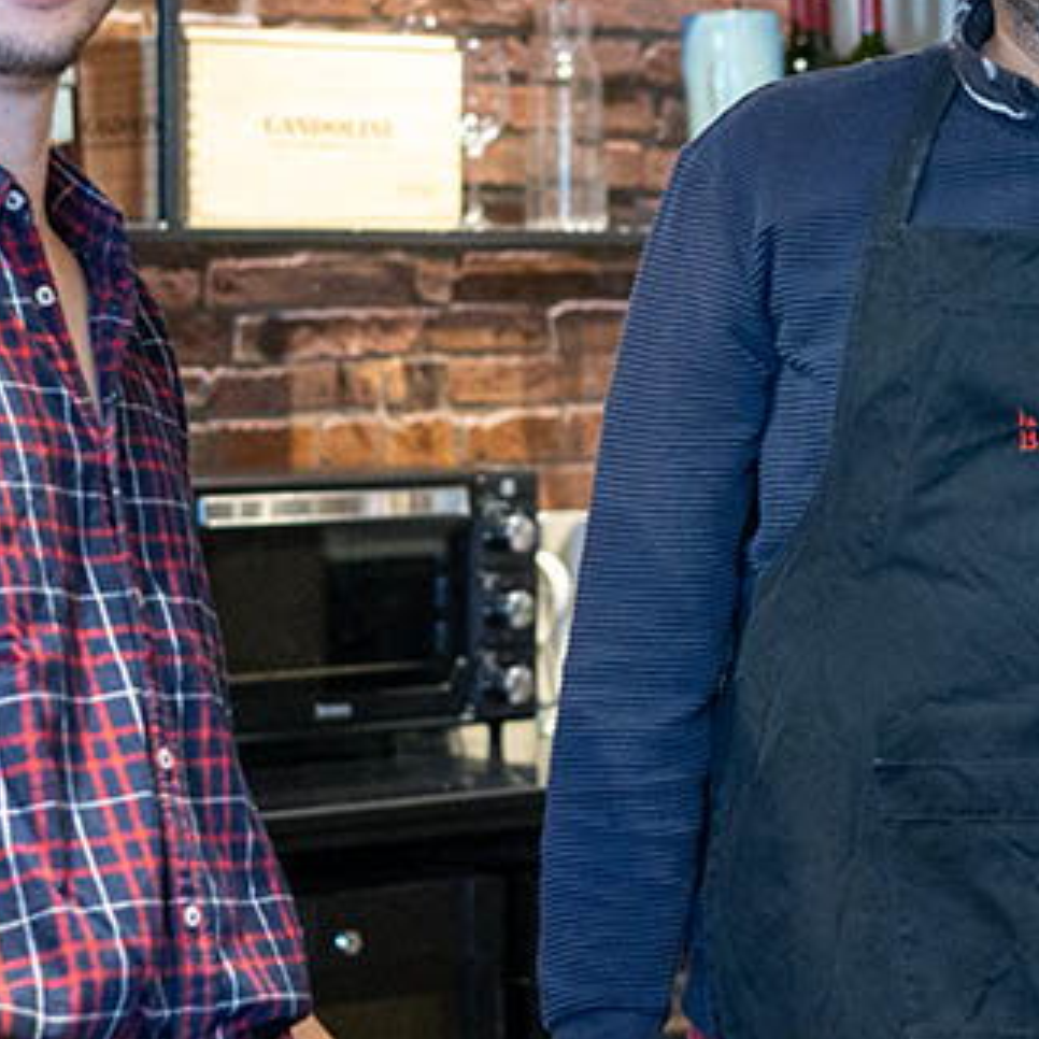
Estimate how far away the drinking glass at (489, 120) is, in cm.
441.0
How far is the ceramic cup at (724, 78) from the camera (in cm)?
441.4
